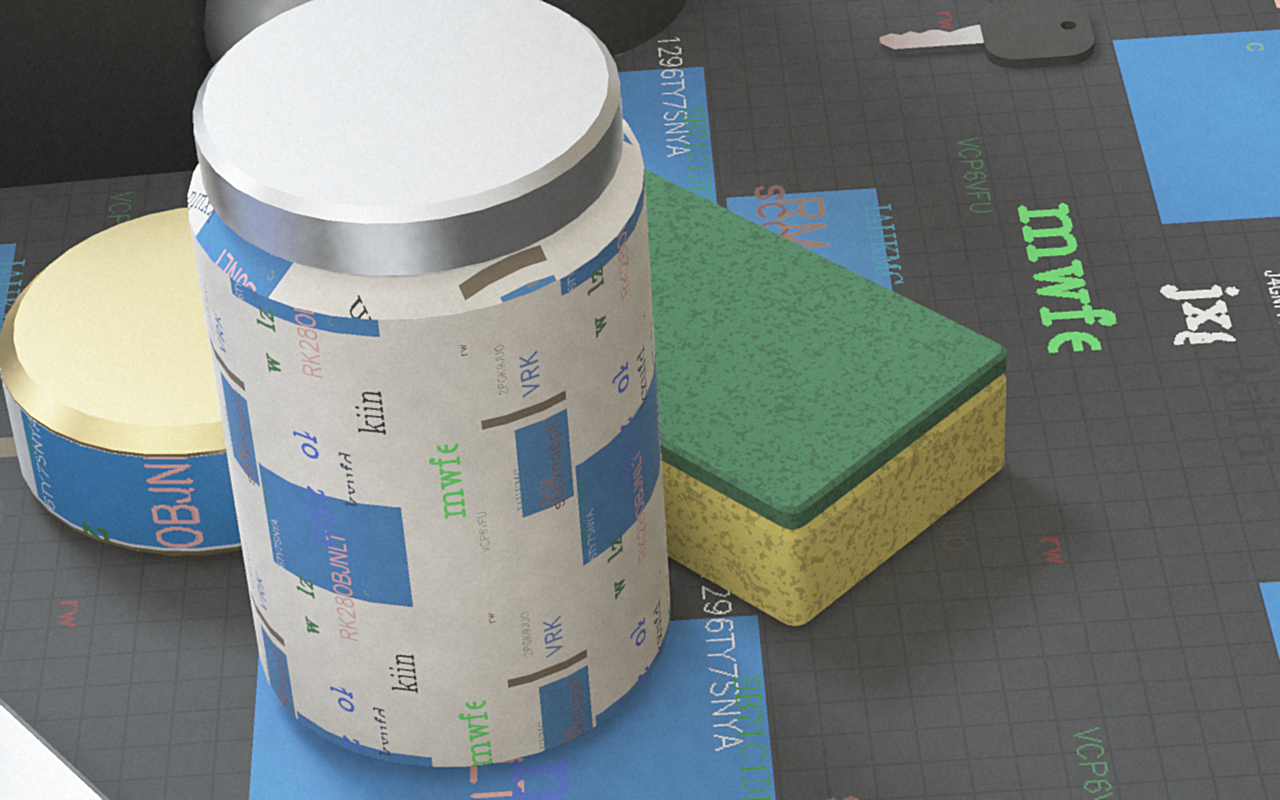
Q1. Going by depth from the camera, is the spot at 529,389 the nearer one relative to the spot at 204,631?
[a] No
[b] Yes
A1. [b] Yes

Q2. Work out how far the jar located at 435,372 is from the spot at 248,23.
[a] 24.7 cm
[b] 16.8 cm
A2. [a] 24.7 cm

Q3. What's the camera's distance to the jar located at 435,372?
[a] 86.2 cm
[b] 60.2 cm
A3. [b] 60.2 cm

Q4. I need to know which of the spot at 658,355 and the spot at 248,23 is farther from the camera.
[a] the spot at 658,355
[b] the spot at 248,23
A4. [b] the spot at 248,23

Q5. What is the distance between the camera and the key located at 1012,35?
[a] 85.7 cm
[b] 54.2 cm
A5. [a] 85.7 cm

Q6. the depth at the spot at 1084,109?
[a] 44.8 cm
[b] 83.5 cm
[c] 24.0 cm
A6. [b] 83.5 cm

